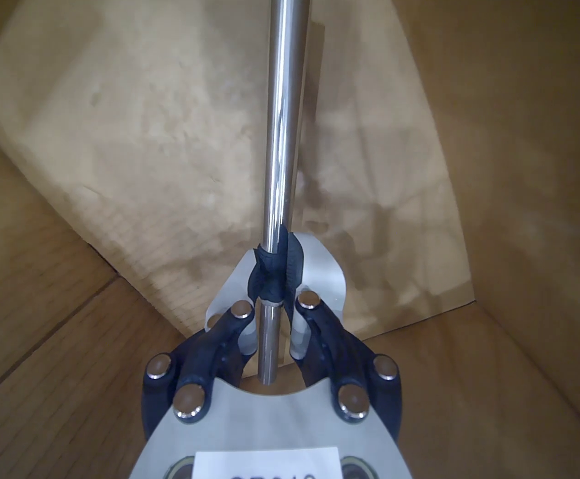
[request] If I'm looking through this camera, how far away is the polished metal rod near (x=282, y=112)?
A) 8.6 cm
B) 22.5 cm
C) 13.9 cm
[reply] A
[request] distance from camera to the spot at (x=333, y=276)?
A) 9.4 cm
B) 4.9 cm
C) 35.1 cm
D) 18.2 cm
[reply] A
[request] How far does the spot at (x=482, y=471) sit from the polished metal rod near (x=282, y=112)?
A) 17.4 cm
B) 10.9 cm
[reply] A
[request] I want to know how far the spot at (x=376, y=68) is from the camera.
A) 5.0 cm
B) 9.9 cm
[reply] B
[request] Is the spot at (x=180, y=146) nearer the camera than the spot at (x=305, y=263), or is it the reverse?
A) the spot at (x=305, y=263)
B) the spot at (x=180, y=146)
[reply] A
